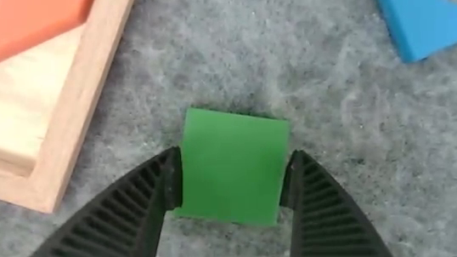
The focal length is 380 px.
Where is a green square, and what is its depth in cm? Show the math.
Position in the image: (233, 152)
Edge pixels: (228, 221), (242, 115)
Size in pixels = √((242 − 228)² + (221 − 115)²) = 107 px
Actual size ≈ 3.6 cm
Distance from the camera = focal length × actual size / size in pixels = 380 × 3.6 / 107 = 12.8 cm
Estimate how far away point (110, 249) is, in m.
0.084
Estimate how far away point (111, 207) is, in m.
0.098
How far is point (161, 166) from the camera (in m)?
0.113
